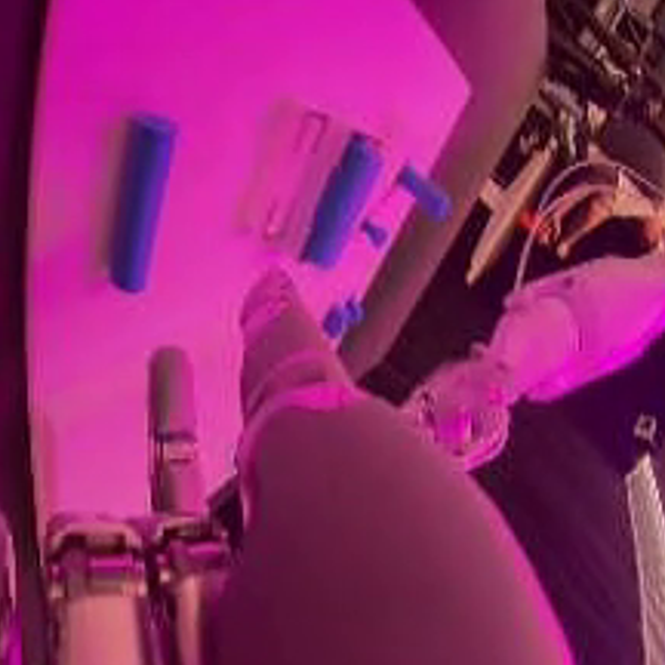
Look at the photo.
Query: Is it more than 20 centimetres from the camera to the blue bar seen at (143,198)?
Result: No.
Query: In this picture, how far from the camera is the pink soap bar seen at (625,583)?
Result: No pink soap bar visible.
